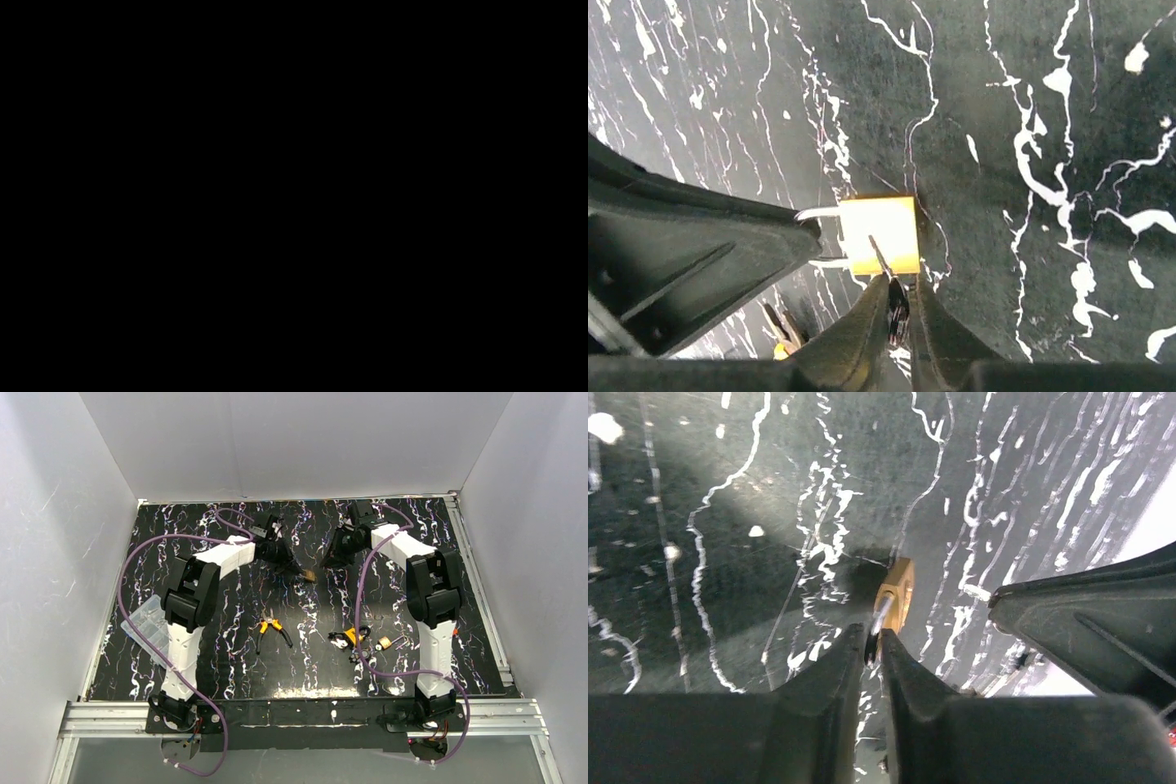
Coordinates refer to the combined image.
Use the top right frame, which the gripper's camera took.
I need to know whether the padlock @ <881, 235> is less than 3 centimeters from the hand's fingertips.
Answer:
No
